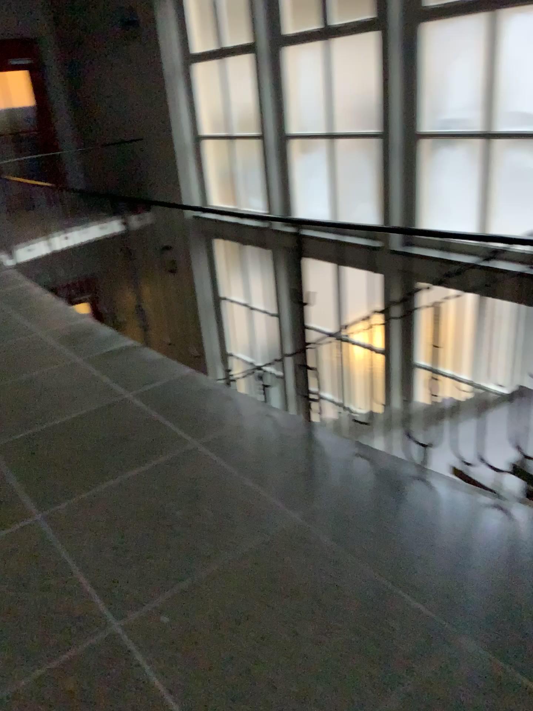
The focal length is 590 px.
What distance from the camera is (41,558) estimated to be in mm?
1966

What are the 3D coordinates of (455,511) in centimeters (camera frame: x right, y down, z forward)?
(65, 56, 201)

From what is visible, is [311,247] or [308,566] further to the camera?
[311,247]

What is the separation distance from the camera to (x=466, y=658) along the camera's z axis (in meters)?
1.51

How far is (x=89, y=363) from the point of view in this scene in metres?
3.44

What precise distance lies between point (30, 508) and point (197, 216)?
4.78 ft

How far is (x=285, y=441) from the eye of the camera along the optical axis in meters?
2.52

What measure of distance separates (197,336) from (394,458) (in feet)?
4.11

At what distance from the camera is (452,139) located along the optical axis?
4.45 meters

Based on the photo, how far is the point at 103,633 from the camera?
5.46ft

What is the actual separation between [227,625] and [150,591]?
0.28m

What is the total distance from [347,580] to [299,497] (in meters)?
0.43

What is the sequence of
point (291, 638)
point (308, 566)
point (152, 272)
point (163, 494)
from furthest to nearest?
point (152, 272) > point (163, 494) > point (308, 566) > point (291, 638)

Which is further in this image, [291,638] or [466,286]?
[466,286]

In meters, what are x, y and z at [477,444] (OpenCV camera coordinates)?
(0.93, 0.42, 2.59)

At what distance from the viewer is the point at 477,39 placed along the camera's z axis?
4125 mm

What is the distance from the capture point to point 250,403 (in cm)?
286

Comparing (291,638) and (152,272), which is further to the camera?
(152,272)

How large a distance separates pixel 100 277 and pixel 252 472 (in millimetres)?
2334

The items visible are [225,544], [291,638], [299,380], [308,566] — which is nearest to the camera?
[291,638]

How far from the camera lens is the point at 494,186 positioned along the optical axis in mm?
4371

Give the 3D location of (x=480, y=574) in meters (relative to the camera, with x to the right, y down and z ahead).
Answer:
(0.63, 0.67, 1.75)

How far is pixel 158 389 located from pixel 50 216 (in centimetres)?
186
